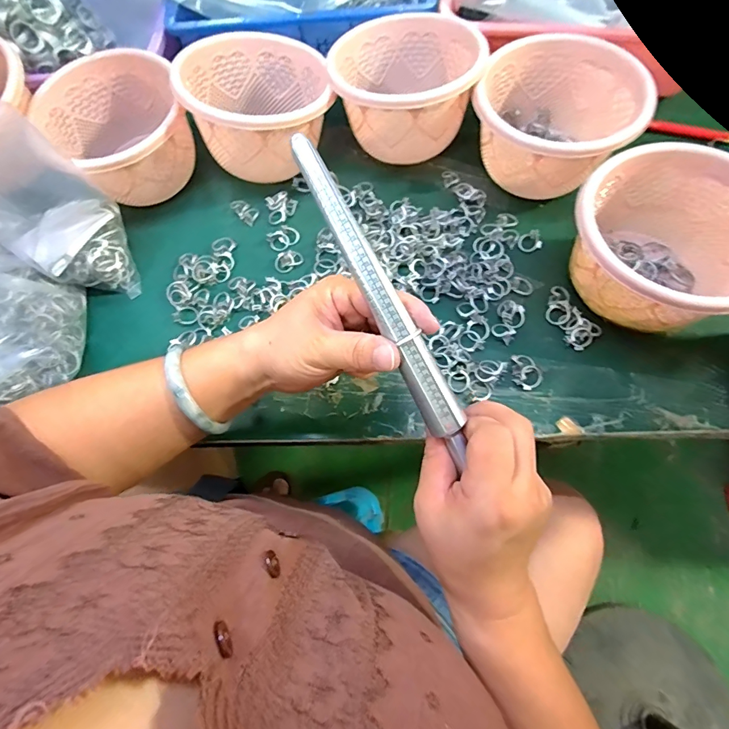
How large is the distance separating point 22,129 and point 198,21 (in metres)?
0.220

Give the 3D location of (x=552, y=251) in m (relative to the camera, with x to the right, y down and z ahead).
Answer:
(0.181, -0.109, 0.399)

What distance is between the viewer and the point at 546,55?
0.402m

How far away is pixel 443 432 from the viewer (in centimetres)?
24.3

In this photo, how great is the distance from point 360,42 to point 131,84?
247mm

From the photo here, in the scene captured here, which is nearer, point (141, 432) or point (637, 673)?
point (141, 432)

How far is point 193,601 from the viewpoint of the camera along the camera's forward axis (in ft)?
0.506

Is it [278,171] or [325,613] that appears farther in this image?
[278,171]

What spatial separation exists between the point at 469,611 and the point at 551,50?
1.598 feet

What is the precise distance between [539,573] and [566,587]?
3.6 cm

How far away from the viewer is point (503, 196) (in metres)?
0.432

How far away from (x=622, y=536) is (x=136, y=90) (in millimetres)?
1227

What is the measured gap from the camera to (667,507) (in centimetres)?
96.0

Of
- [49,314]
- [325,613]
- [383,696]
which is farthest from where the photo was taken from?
[49,314]

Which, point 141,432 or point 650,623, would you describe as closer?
point 141,432

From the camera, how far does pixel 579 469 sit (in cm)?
109.3

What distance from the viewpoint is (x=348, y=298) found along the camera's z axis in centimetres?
25.6

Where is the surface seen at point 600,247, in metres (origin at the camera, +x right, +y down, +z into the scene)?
(0.179, -0.089, 0.314)

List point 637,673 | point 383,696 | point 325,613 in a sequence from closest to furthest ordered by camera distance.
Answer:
point 383,696
point 325,613
point 637,673

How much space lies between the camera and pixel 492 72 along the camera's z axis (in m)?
0.391

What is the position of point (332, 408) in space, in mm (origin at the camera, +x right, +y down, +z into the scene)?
(-28, 38, 355)

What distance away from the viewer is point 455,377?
0.355 metres

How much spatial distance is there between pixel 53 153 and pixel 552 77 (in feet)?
1.655
